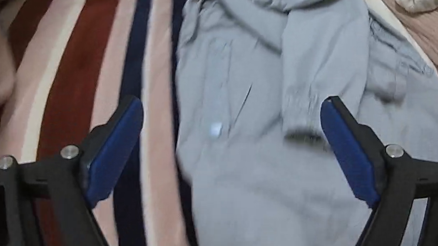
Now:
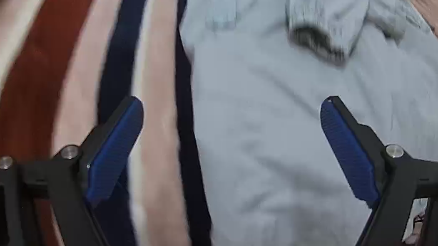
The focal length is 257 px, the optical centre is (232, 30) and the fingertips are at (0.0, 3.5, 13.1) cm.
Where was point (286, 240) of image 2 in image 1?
out of view
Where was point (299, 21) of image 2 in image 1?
[293, 127]
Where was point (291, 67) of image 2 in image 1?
[288, 174]
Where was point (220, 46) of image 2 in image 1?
[217, 165]
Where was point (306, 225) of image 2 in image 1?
out of view
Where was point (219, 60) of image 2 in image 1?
[216, 183]
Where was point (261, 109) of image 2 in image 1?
[259, 222]
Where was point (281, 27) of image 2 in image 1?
[276, 123]
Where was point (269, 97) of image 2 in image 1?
[265, 209]
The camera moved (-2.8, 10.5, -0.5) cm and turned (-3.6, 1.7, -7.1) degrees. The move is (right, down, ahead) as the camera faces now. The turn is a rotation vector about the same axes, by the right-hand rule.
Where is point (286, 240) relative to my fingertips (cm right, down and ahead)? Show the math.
In image 1: out of view, so can't triangulate
Estimated depth ≈ 13.9 cm
Right of the camera ≈ 4.0 cm
Down from the camera ≈ 15.7 cm
From the fingertips = (right, down, depth) - fingertips = (4.0, 15.7, 13.9) - (0.0, 3.5, 13.1) = (4.0, 12.2, 0.8) cm
Between the fingers? no
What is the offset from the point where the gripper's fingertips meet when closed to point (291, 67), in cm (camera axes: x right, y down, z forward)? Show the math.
In image 1: (288, 174)
Lens distortion: too large to triangulate
Estimated depth ≈ 26.3 cm
Right of the camera ≈ 6.2 cm
Down from the camera ≈ 4.0 cm
From the fingertips = (right, down, depth) - fingertips = (6.2, 4.0, 26.3) - (0.0, 3.5, 13.1) = (6.2, 0.5, 13.2) cm
Between the fingers? no
